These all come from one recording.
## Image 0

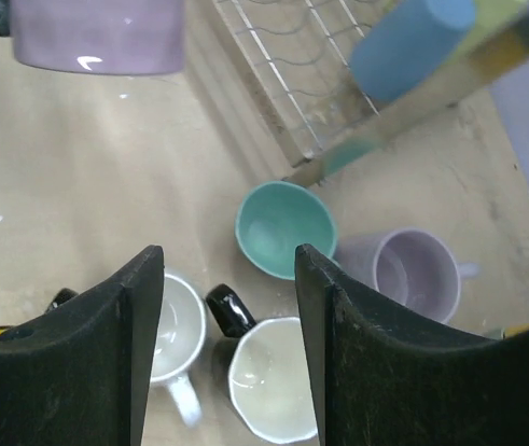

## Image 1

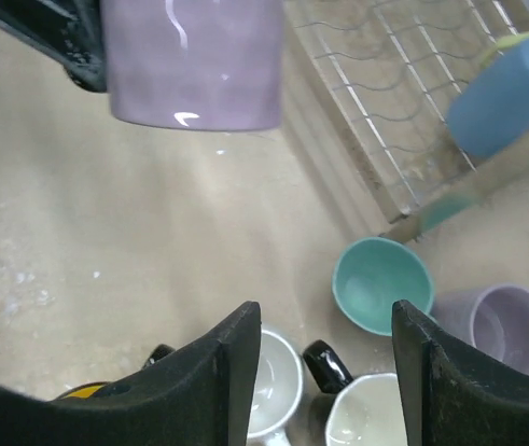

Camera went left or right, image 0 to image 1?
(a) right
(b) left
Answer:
(b)
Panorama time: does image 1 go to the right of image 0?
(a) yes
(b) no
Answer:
(b)
